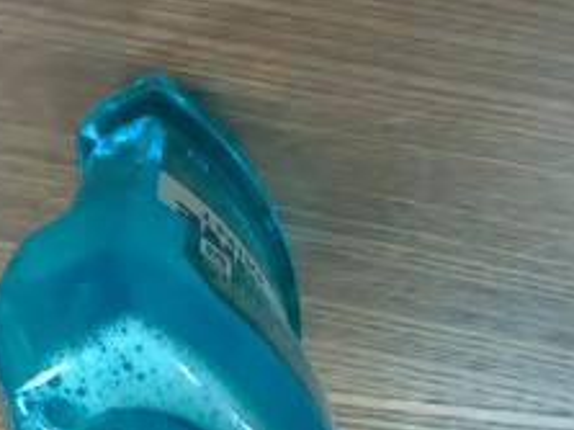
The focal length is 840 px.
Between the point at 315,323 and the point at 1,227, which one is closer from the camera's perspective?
the point at 1,227

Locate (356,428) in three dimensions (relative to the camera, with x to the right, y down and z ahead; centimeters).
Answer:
(2.1, 6.5, 25.6)

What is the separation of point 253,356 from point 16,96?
0.138 m

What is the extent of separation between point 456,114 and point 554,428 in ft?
0.349

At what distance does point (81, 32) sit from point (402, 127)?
0.287ft

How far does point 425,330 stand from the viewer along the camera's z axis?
0.813 feet

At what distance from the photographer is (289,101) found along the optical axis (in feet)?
0.726

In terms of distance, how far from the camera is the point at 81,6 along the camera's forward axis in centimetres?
20.7

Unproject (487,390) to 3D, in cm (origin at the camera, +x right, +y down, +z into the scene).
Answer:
(6.0, 5.3, 25.7)

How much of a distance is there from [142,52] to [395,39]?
0.212 feet

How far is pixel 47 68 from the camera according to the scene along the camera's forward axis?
0.210 m

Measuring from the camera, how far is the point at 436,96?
0.226 m

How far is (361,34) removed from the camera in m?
0.218

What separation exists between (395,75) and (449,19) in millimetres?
19

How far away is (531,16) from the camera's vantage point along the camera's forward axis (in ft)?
0.729

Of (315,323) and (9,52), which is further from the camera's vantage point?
(315,323)

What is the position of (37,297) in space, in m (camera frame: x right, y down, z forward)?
(-0.031, 0.010, 0.101)

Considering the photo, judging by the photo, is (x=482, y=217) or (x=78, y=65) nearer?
(x=78, y=65)

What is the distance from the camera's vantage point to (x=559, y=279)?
0.248 metres

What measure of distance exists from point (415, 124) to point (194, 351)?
0.477ft

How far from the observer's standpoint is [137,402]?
93 mm
